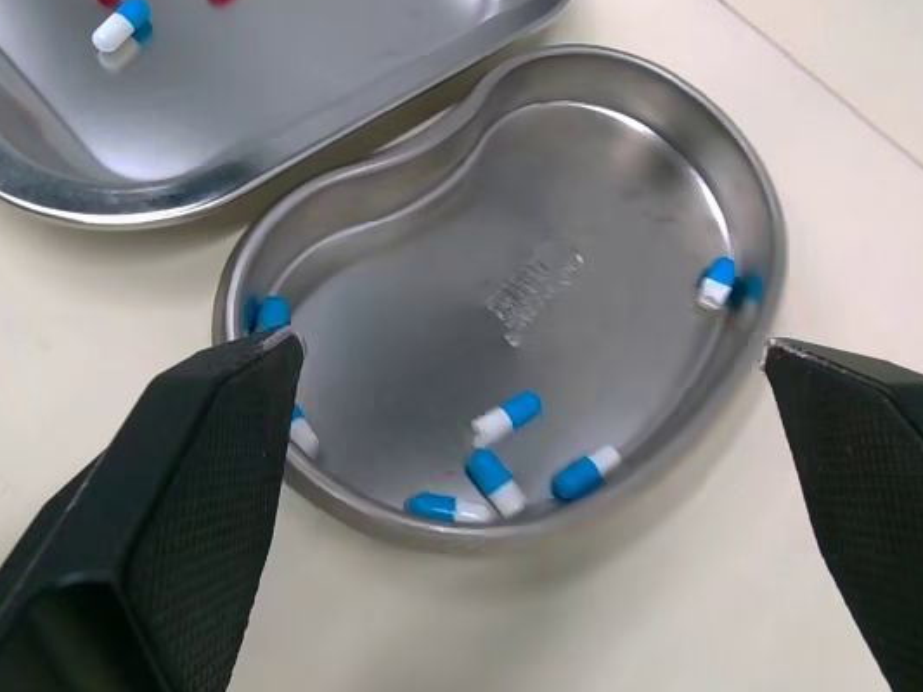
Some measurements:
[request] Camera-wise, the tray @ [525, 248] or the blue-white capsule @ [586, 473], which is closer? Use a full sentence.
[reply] Of the tray @ [525, 248] and the blue-white capsule @ [586, 473], the shallower in depth is the blue-white capsule.
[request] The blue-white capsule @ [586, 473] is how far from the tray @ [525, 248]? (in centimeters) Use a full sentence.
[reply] As the crow flies, the tray @ [525, 248] to the blue-white capsule @ [586, 473] is 7.5cm.
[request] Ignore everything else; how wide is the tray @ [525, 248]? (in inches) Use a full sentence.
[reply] The true width of the tray @ [525, 248] is 4.5in.
